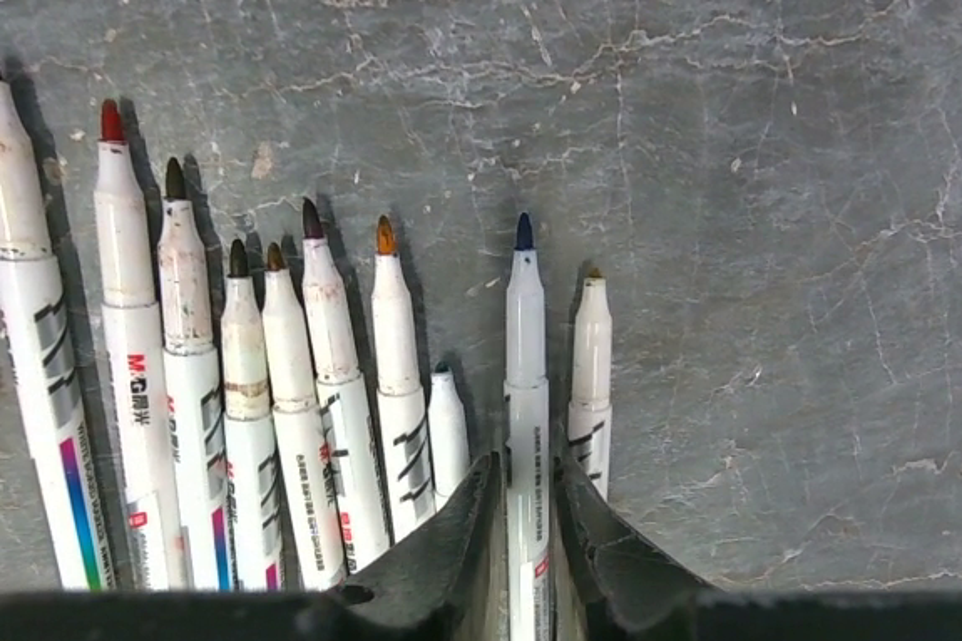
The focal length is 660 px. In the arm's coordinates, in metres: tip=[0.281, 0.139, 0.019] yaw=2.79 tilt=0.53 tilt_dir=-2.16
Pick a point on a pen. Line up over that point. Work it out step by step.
Pen: at (30, 288)
Spot straight below the gripper: (526, 475)
Error right in the picture ~ -0.092 m
Error up in the picture ~ 0.046 m
Picture right, in the arm's axes = (cos(yaw), sin(yaw)) = (cos(2.79), sin(2.79)) = (-0.939, 0.344)
Picture up, in the arm's axes = (-sin(yaw), cos(yaw)) = (-0.344, -0.939)
Move = error right * picture right + error up * picture up = -0.092 * (-0.939, 0.344) + 0.046 * (-0.344, -0.939) = (0.071, -0.075) m
Goal = tip + move = (0.281, 0.139) + (0.071, -0.075) = (0.352, 0.064) m
Distance to move = sqrt(0.071**2 + (-0.075)**2) = 0.103 m
Lined up to begin with (within 0.02 m)? 0.103 >= 0.02, so no
